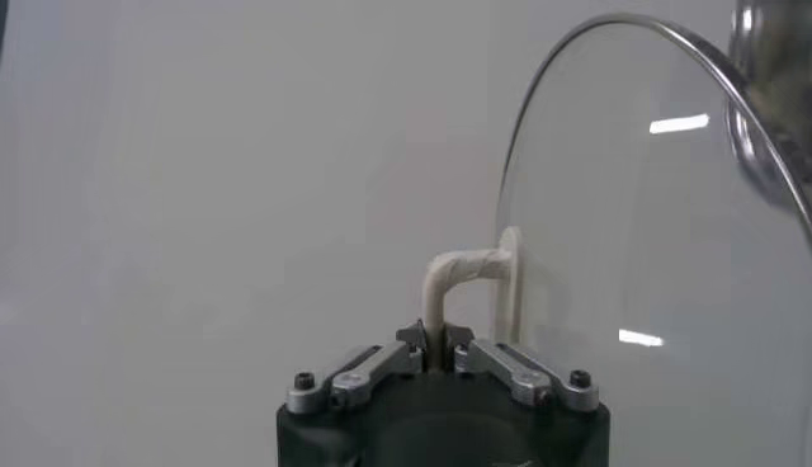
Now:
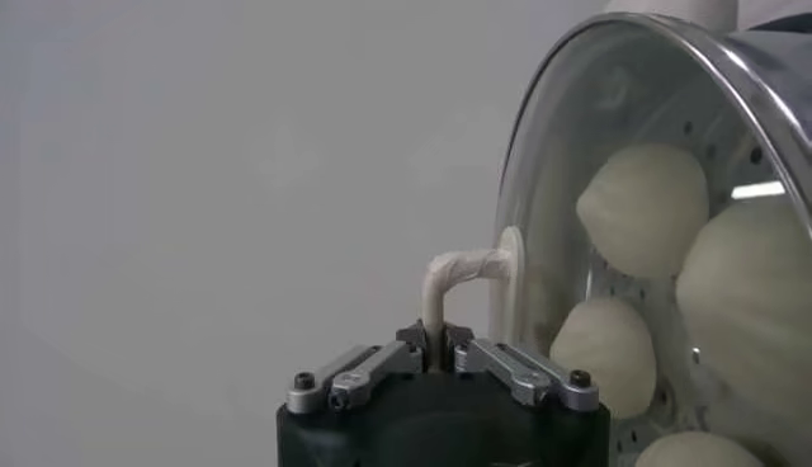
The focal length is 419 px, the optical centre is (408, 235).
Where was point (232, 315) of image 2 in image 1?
[420, 135]
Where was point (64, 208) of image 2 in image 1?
[292, 34]
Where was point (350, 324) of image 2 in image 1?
[530, 153]
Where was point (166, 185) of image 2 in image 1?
[376, 17]
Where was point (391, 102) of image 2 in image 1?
out of view
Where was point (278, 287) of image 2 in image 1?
[464, 113]
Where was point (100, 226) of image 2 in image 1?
[319, 50]
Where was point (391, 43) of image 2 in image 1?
out of view
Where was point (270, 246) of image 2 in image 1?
[461, 75]
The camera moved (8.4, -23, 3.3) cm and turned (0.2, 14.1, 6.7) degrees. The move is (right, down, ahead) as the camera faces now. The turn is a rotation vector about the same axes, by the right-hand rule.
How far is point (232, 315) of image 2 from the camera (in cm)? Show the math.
In image 1: (420, 135)
Lens distortion: small
Corrected for the turn = (420, 135) rotated by (-0.2, -14.1, -6.7) degrees = (304, 139)
Parallax in y = 139 - 315 = -176 px
Pixels from centre = 139 - 235 = -96 px
Depth = (focal length * move down - pixels from centre * move ahead) / parallax = (419 * (-23) - (-96) * 3.3) / (-176) = (-9637 - (-316.8)) / (-176) = -9320.2 / (-176) = 53.0 cm
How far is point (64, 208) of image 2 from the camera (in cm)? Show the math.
In image 1: (292, 34)
Lens distortion: small
Corrected for the turn = (292, 34) rotated by (-0.2, -14.1, -6.7) degrees = (144, 36)
Parallax in y = 36 - 208 = -172 px
Pixels from centre = 36 - 235 = -199 px
Depth = (focal length * move down - pixels from centre * move ahead) / parallax = (419 * (-23) - (-199) * 3.3) / (-172) = (-9637 - (-656.7)) / (-172) = -8980.3 / (-172) = 52.2 cm
